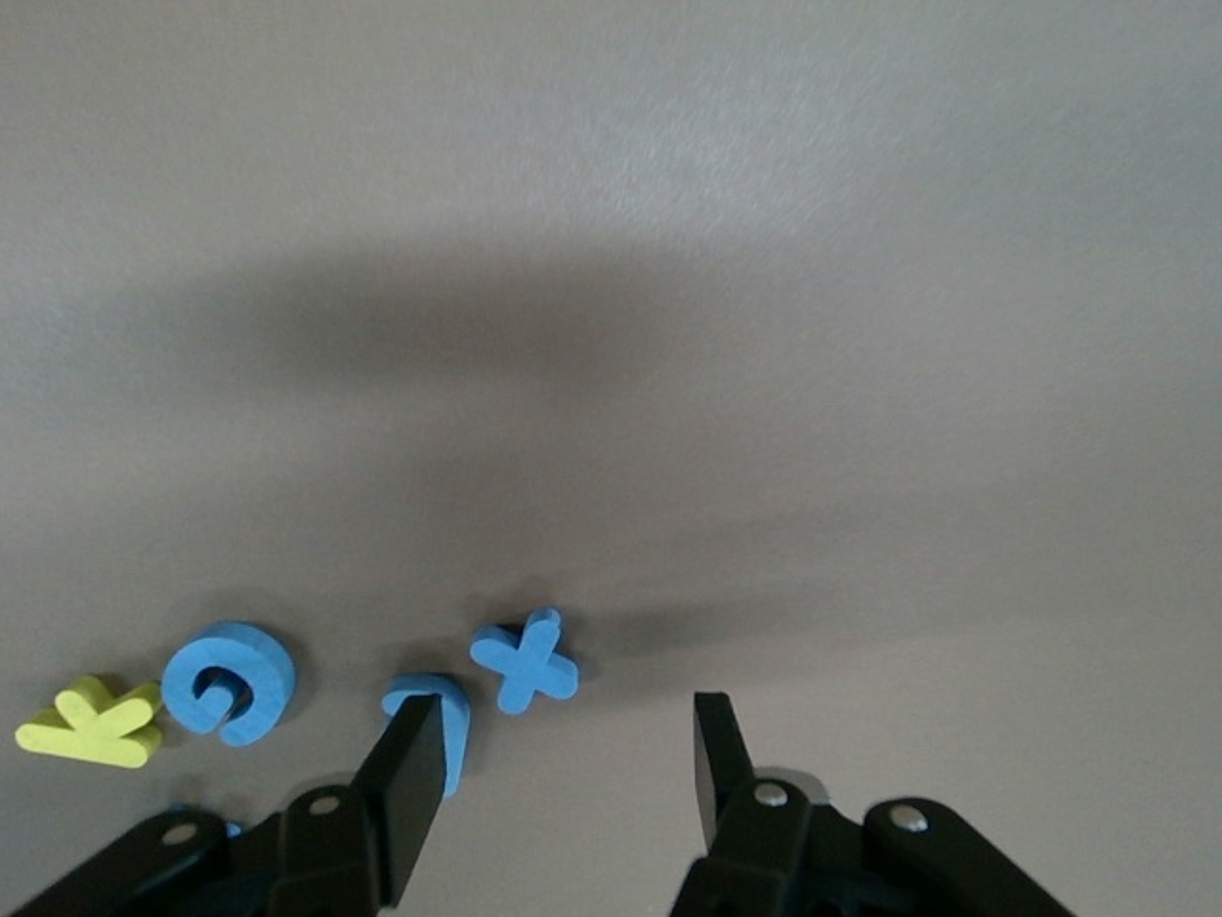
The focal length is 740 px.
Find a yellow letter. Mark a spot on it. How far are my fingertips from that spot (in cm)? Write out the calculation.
Where the fingertips would meet: at (566, 730), depth: about 16.4 cm
Yellow letter: at (88, 723), depth: about 19.4 cm
Ahead = object depth - fingertip depth = 19.4 - 16.4 = 3.0 cm
Right of the fingertips: about -12.9 cm
Down from the fingertips: about 1.0 cm
Straight-line distance = sqrt(ahead^2 + right^2 + down^2) = sqrt(3.0^2 + (-12.9)^2 + 1.0^2) = 13.3 cm
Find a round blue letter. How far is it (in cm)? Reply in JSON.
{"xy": [231, 681], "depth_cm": 19.7}
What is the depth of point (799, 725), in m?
0.211
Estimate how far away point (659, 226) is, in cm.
17.2
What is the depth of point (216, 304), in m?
0.172
